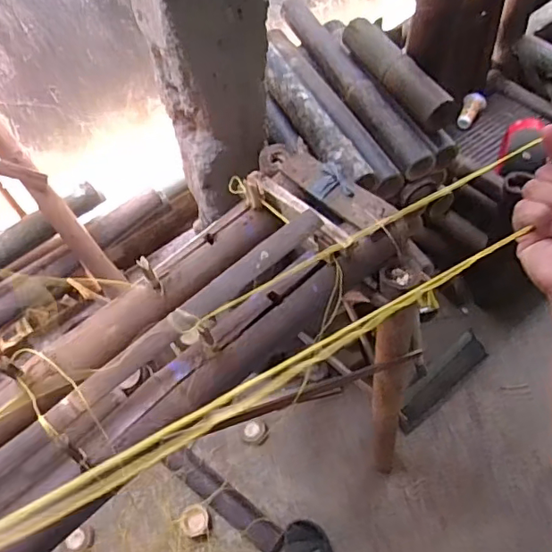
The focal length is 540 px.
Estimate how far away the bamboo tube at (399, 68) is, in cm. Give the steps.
Endpoints: (348, 24), (448, 124)
True span ≈ 28.0 cm
Span in the image = √((448 - 348)² + (124 - 24)²) = 141 px
Depth = focal length · true span / span in the image = 540 · 28.0 / 141 = 107.2 cm
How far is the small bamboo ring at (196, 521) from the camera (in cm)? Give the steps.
Endpoints: (195, 504), (194, 538)
True span ≈ 8.9 cm
Span in the image = √((195 - 194)² + (538 - 504)²) = 34 px
Depth = focal length · true span / span in the image = 540 · 8.9 / 34 = 141.4 cm
